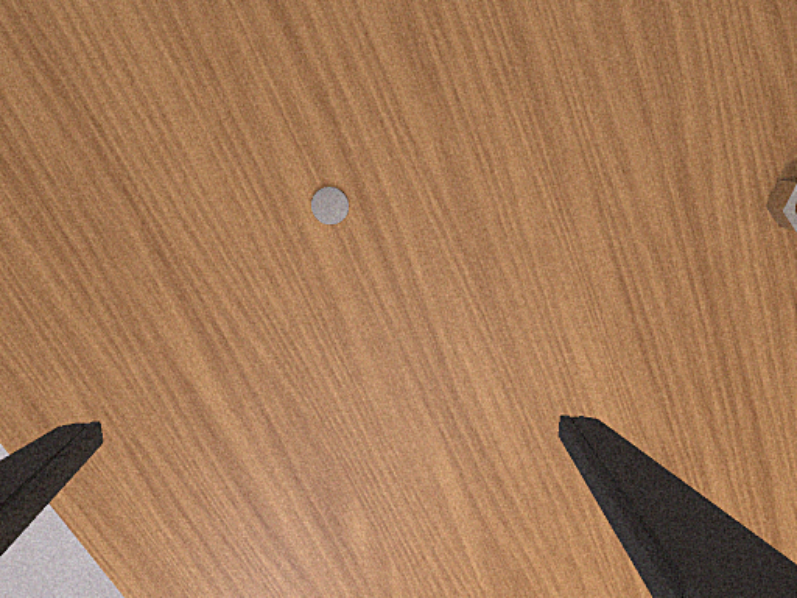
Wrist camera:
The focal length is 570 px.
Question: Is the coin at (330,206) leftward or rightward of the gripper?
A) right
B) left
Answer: B

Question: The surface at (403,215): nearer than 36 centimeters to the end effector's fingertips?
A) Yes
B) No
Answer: A

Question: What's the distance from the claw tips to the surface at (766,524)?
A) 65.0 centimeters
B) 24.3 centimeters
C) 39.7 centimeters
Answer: C

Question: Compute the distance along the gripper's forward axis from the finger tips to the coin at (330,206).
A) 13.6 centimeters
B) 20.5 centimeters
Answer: B

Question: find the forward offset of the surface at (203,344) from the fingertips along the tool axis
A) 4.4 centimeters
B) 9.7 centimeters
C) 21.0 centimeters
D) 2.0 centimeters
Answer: C

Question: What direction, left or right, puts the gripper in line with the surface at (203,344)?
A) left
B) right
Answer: A

